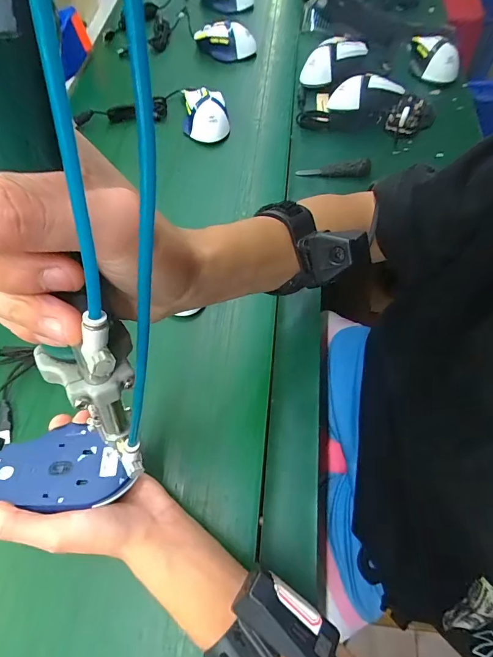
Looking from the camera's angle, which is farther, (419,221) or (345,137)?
(345,137)

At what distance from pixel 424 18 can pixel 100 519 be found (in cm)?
105.7

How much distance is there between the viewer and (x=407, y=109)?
21.74 inches

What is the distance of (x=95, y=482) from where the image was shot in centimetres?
28.2

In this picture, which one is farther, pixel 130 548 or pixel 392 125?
pixel 392 125

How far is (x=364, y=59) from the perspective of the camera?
629 mm

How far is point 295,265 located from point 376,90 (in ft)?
1.420

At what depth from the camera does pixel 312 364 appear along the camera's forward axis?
0.399m

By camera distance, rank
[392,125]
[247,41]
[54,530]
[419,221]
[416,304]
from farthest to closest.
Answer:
[247,41]
[392,125]
[416,304]
[419,221]
[54,530]

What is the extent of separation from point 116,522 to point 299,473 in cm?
17.5

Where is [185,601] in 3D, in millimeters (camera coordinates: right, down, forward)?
(-45, 198, 260)

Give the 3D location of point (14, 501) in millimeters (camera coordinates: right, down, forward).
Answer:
(-172, 128, 265)

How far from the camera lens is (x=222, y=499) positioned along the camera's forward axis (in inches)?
13.80

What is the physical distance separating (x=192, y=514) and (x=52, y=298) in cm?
28.2

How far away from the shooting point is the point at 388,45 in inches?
27.07

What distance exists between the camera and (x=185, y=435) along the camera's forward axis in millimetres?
386

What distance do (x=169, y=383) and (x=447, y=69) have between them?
2.291 ft

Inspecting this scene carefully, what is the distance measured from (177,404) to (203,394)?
3.0 centimetres

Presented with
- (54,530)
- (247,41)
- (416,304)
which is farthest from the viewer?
(247,41)

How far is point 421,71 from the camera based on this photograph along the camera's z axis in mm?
641

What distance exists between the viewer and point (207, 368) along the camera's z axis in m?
0.411

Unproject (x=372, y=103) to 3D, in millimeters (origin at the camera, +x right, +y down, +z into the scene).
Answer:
(192, -342, 543)

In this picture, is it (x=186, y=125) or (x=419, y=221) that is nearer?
(x=419, y=221)
